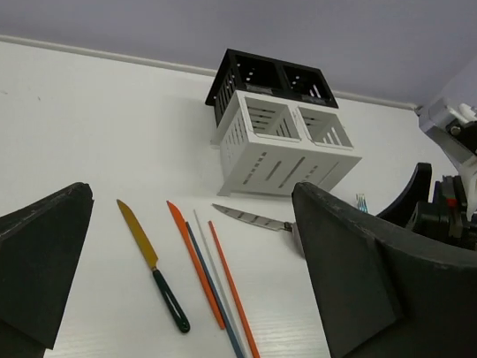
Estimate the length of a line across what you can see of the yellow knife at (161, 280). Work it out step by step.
Real size ≈ 18.5 cm
Edge pixels: (123, 203), (186, 331)
Size in pixels = √((186 - 123)² + (331 - 203)²) = 143 px
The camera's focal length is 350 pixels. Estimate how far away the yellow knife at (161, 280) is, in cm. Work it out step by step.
Depth = focal length × real size / size in pixels = 350 × 18.5 / 143 = 45.3 cm
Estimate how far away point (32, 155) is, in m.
0.490
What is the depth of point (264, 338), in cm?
42.4
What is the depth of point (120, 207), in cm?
47.9
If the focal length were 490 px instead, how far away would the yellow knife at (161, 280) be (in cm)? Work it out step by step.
Depth = focal length × real size / size in pixels = 490 × 18.5 / 143 = 63.4 cm
